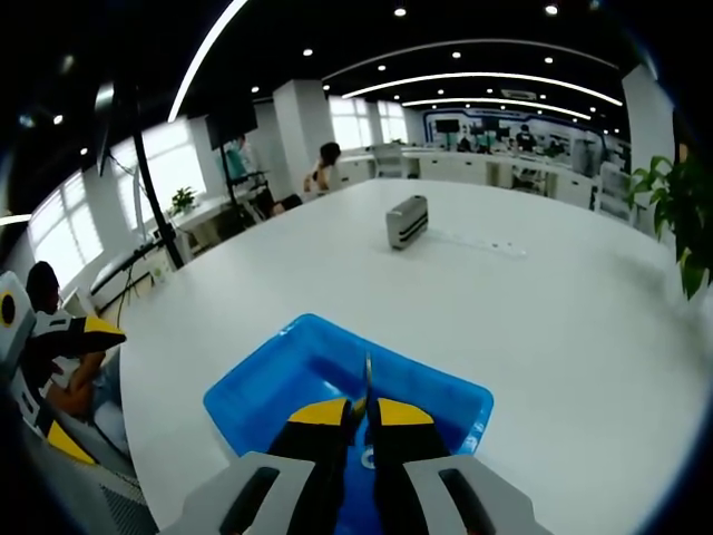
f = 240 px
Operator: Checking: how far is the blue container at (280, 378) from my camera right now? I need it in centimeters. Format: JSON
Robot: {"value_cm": 18.8}
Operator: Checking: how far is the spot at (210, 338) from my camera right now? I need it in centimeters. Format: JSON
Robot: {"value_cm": 27.1}
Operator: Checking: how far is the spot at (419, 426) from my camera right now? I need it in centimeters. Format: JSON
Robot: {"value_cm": 7.4}
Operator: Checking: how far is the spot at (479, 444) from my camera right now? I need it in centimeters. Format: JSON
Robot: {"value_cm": 12.9}
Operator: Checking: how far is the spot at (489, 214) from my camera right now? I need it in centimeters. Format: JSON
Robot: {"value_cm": 50.0}
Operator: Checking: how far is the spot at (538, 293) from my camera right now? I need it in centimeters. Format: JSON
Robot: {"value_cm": 24.6}
